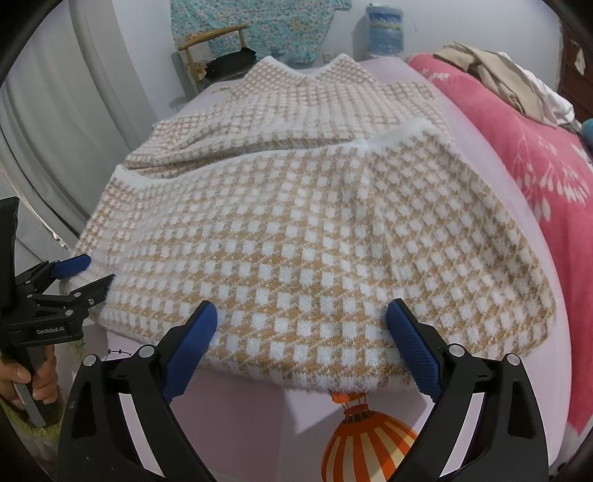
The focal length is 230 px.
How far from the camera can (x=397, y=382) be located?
8.6cm

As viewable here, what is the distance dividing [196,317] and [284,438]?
0.080 m

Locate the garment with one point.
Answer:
(315, 241)

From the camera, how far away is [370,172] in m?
0.159

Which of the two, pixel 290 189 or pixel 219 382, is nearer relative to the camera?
pixel 219 382

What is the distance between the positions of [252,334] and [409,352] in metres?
0.072

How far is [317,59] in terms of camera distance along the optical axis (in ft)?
4.182

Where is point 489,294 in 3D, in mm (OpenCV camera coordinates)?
(104, 28, 93)

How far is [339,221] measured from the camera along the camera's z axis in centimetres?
14.2

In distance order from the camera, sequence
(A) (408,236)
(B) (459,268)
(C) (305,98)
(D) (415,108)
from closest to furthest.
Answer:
(B) (459,268) → (A) (408,236) → (D) (415,108) → (C) (305,98)

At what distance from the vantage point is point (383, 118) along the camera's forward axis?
0.630 feet

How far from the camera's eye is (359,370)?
8.9cm

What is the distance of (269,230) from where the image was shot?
0.443 ft

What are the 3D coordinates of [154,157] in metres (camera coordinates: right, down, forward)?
(-0.187, -0.110, 0.230)

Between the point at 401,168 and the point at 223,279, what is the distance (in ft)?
0.472

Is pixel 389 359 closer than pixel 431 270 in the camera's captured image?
Yes

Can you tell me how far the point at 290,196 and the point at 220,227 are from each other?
51mm

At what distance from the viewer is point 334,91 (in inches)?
9.60

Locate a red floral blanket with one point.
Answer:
(537, 167)
